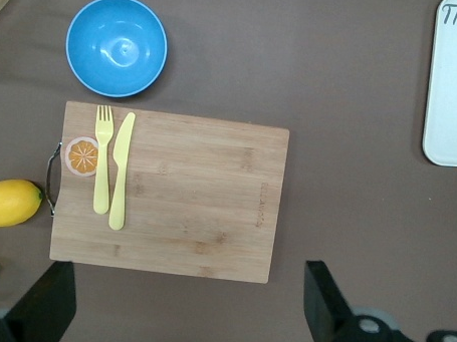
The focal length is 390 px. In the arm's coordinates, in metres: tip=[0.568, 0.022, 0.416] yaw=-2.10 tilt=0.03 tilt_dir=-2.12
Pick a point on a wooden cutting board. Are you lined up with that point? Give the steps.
Wooden cutting board: pixel (206, 176)
Going straight down, the gripper lands at: (199, 140)
Gap right in the image ≈ 0.008 m
Gap up in the image ≈ -0.053 m
Image right, in the arm's axes = (cos(yaw), sin(yaw)) = (cos(-2.10), sin(-2.10)) = (-0.505, -0.863)
Image up, in the arm's axes = (-sin(yaw), cos(yaw)) = (0.863, -0.505)
Move = gap right · image right + gap up · image up = 0.008 · (-0.505, -0.863) + (-0.053) · (0.863, -0.505) = (-0.050, 0.020) m
Goal = tip + move = (0.568, 0.022) + (-0.050, 0.020) = (0.518, 0.042) m
Length of the move = √((-0.050)² + 0.020²) = 0.054 m
Lined up (within 0.02 m)? 0.054 ≥ 0.02, so no
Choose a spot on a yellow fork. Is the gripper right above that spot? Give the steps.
Yellow fork: pixel (103, 115)
Going straight down, the gripper lands at: (199, 140)
Gap right in the image ≈ -0.137 m
Gap up in the image ≈ 0.040 m
Image right, in the arm's axes = (cos(yaw), sin(yaw)) = (cos(-2.10), sin(-2.10)) = (-0.505, -0.863)
Image up, in the arm's axes = (-sin(yaw), cos(yaw)) = (0.863, -0.505)
Move = gap right · image right + gap up · image up = -0.137 · (-0.505, -0.863) + 0.040 · (0.863, -0.505) = (0.104, 0.098) m
Goal = tip + move = (0.568, 0.022) + (0.104, 0.098) = (0.672, 0.120) m
Length of the move = √(0.104² + 0.098²) = 0.143 m
Lined up (within 0.02 m)? 0.143 ≥ 0.02, so no
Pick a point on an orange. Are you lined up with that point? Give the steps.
Orange: pixel (81, 152)
Going straight down, the gripper lands at: (199, 140)
Gap right in the image ≈ -0.172 m
Gap up in the image ≈ -0.014 m
Image right, in the arm's axes = (cos(yaw), sin(yaw)) = (cos(-2.10), sin(-2.10)) = (-0.505, -0.863)
Image up, in the arm's axes = (-sin(yaw), cos(yaw)) = (0.863, -0.505)
Move = gap right · image right + gap up · image up = -0.172 · (-0.505, -0.863) + (-0.014) · (0.863, -0.505) = (0.075, 0.156) m
Goal = tip + move = (0.568, 0.022) + (0.075, 0.156) = (0.643, 0.178) m
Length of the move = √(0.075² + 0.156²) = 0.173 m
Lined up (within 0.02 m)? 0.173 ≥ 0.02, so no
